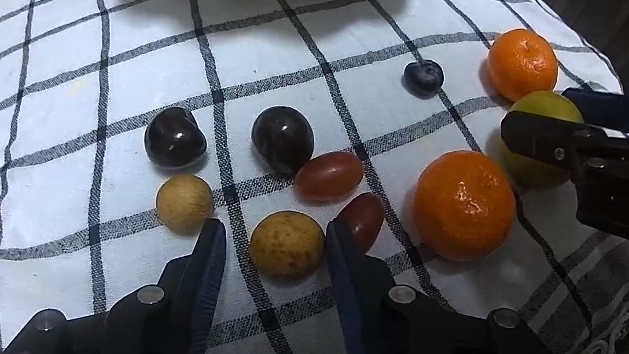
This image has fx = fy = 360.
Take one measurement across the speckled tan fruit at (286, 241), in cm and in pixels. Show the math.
Actual size ≈ 2.3 cm
Endpoints: (284, 276), (289, 211)
Size in pixels = √((289 - 284)² + (276 - 211)²) = 65 px
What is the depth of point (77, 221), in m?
0.14
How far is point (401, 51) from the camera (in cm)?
20.0
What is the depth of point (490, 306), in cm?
11.9
